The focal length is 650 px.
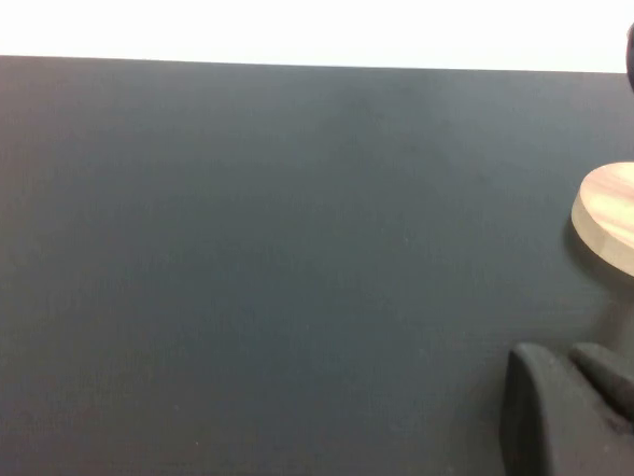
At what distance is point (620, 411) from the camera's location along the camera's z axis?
0.287ft

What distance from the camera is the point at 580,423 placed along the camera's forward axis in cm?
8.3

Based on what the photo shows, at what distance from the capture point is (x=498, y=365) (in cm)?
26.7

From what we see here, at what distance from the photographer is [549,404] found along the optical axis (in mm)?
89

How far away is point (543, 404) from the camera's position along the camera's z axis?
0.090 metres

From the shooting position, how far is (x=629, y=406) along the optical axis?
89mm
